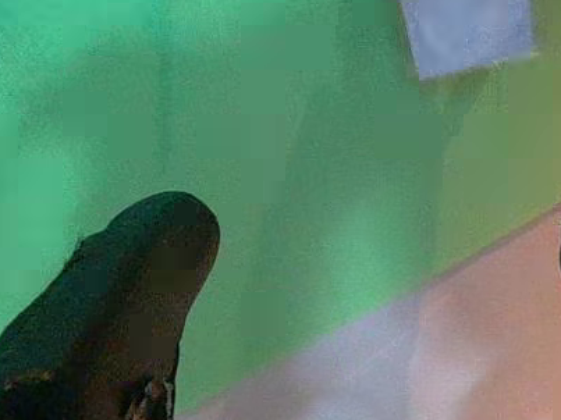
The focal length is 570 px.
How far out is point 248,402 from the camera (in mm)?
346

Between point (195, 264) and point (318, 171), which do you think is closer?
point (195, 264)

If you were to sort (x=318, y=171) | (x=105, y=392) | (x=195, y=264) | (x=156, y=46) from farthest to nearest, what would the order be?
(x=318, y=171)
(x=156, y=46)
(x=195, y=264)
(x=105, y=392)

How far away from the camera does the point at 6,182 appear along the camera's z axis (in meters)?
0.203

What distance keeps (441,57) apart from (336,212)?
0.288ft

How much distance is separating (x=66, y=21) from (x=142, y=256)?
128mm

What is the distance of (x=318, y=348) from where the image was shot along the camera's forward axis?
0.341 m

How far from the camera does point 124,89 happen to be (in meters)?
0.199

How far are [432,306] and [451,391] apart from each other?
0.131 m

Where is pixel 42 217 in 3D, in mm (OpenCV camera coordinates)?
(-86, 3, 216)

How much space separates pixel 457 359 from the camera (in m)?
0.429

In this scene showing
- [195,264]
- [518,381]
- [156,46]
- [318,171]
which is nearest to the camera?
[195,264]

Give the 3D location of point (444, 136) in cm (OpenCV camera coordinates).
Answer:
(8.2, -3.6, 27.5)

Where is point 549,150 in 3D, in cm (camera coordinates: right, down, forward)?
(15.8, -3.5, 31.9)

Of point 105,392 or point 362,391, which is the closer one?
point 105,392

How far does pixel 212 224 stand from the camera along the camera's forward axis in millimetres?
105

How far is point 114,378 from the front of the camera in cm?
7.0

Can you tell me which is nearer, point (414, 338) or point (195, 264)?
point (195, 264)

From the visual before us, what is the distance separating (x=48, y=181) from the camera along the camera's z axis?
8.21 inches

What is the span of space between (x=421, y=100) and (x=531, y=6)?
0.067 meters

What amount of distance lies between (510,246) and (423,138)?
13.8 cm

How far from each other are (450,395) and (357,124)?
1.009ft

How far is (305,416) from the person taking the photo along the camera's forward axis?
0.385m
